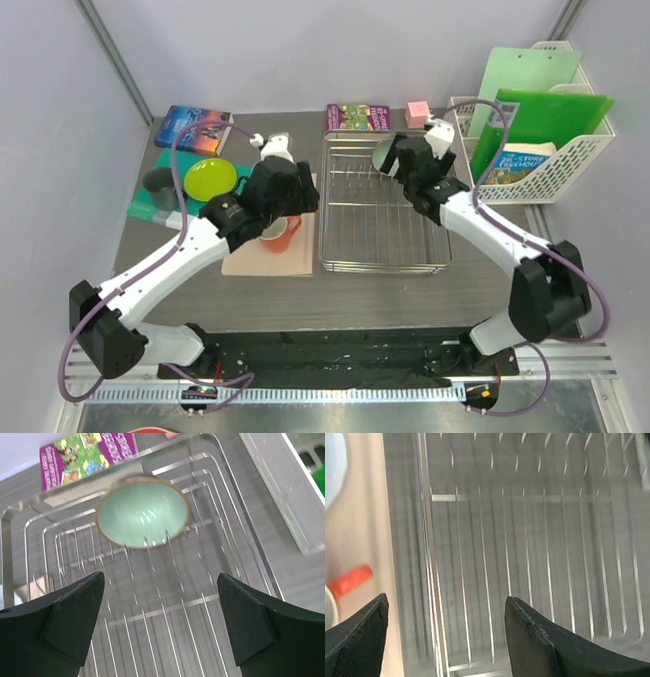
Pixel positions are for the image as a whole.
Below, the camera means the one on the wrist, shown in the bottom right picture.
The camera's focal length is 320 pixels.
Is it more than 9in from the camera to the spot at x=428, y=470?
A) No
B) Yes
B
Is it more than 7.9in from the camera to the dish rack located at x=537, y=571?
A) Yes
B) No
A
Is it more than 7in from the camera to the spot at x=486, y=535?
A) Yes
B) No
A
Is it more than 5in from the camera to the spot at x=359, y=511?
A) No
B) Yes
B
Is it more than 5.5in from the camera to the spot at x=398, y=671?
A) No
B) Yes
B
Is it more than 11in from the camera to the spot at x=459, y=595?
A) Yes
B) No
A
